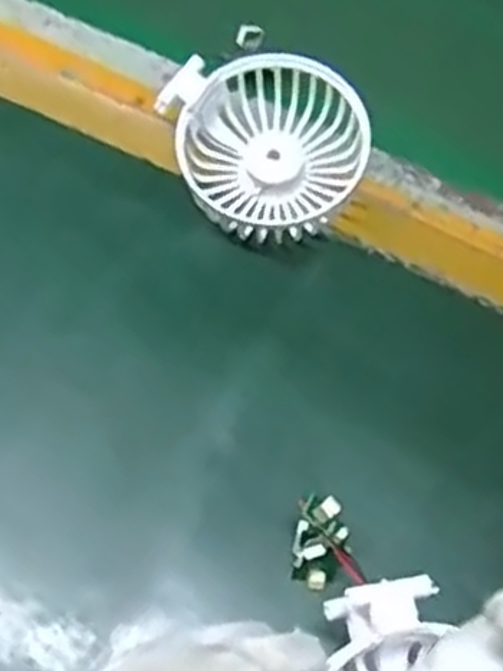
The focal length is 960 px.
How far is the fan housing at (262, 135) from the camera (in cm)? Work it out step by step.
Edge pixels: (156, 113), (368, 113)
Real size ≈ 10.3 cm
Size in the image = 368 − 156 = 212 px
Distance from the camera = focal length × real size / size in the image = 960 × 10.3 / 212 = 46.6 cm
